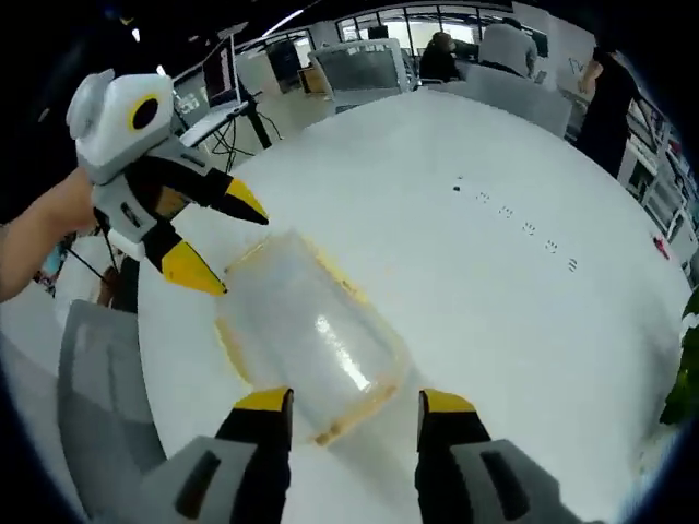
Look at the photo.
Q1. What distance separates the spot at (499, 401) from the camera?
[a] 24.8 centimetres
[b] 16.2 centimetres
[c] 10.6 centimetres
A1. [b] 16.2 centimetres

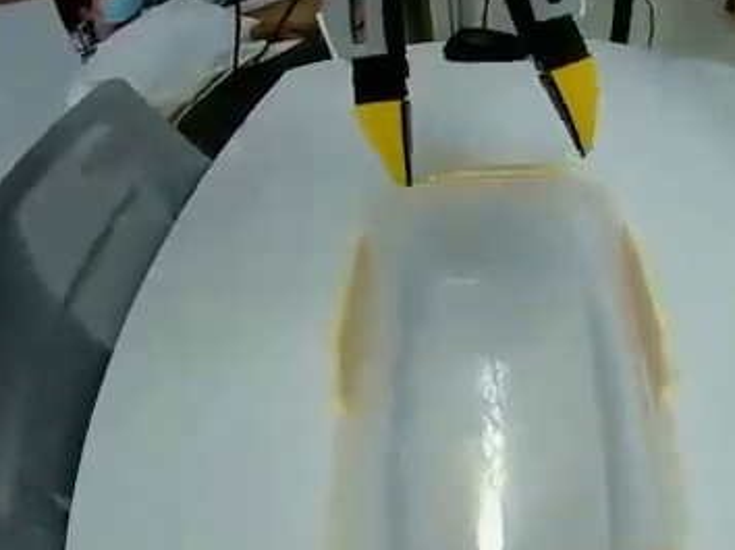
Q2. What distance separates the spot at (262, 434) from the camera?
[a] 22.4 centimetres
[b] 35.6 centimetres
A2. [a] 22.4 centimetres

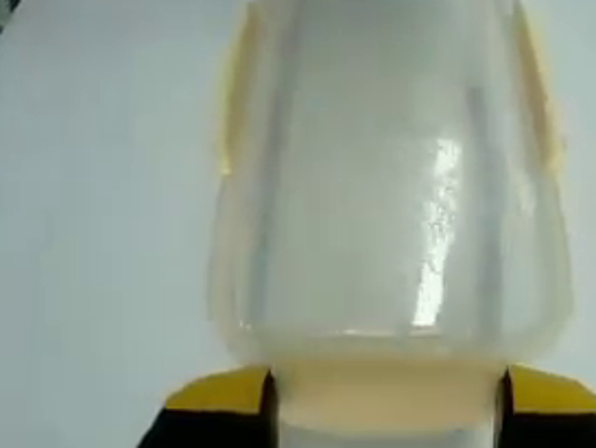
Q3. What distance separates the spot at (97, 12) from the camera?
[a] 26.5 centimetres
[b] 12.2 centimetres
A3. [a] 26.5 centimetres

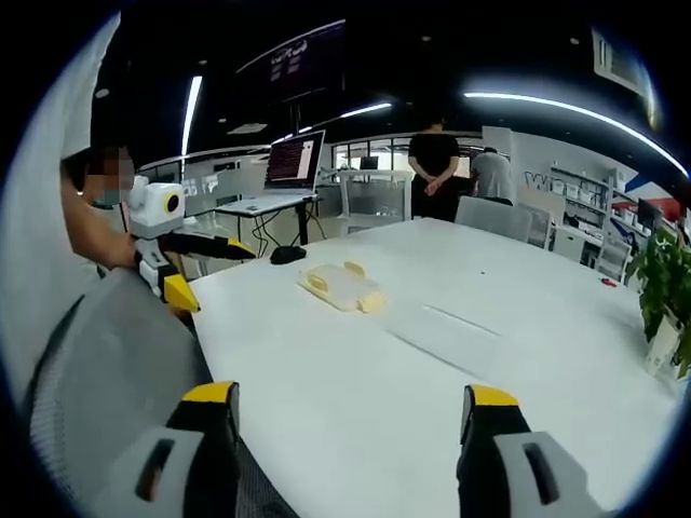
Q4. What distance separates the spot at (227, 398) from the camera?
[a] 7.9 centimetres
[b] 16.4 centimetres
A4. [a] 7.9 centimetres

